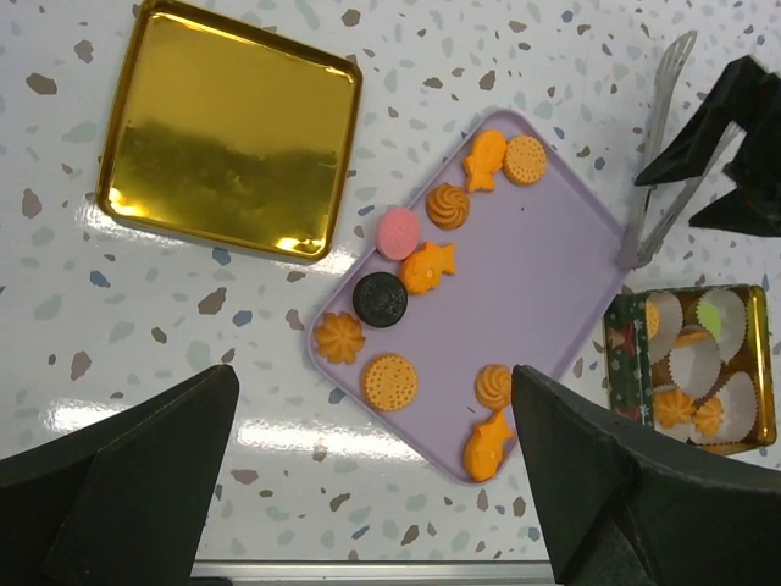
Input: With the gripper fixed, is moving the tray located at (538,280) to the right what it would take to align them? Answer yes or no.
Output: no
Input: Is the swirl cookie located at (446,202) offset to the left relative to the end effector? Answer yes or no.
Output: no
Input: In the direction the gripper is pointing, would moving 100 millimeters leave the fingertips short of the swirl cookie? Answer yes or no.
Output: yes
